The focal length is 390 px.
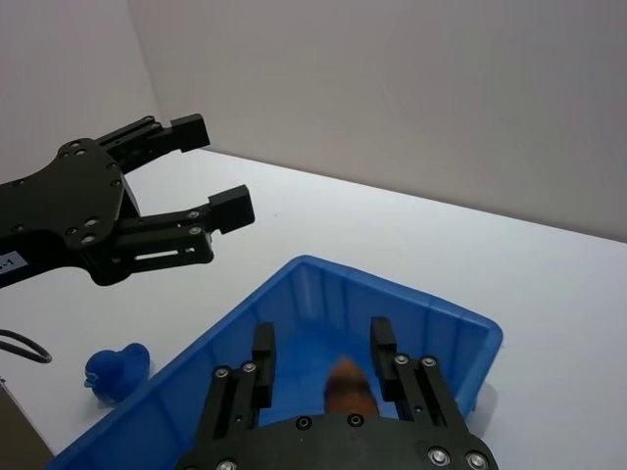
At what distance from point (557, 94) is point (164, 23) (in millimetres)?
645

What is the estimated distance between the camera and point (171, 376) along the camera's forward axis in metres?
0.26

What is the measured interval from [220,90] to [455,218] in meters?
0.47

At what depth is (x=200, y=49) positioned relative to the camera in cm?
67.5

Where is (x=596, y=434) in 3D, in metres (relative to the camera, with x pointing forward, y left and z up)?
(0.264, -0.196, -0.137)

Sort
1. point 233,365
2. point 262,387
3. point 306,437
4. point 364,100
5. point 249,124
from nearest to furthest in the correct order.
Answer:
point 306,437 < point 262,387 < point 233,365 < point 364,100 < point 249,124

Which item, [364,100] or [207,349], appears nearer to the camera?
[207,349]

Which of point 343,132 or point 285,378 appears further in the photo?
point 343,132

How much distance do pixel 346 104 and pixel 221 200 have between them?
429 millimetres

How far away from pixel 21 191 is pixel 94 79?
0.65 m

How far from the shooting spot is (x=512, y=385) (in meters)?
0.30

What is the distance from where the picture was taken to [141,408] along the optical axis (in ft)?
0.81

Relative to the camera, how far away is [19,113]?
634mm

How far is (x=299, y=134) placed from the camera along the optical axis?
0.64m

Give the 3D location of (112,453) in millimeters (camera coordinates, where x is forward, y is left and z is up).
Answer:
(238, 124, -136)

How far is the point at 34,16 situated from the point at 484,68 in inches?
26.64

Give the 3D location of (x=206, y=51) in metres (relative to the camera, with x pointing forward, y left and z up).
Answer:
(0.669, 0.185, 0.322)

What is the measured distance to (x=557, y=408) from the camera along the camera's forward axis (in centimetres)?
28.1

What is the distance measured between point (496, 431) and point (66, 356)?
39.6cm

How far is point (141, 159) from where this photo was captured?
0.738 ft

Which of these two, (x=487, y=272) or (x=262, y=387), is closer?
(x=262, y=387)

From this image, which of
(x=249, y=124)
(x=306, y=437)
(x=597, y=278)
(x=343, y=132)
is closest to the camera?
(x=306, y=437)

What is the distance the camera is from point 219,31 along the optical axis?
629 mm
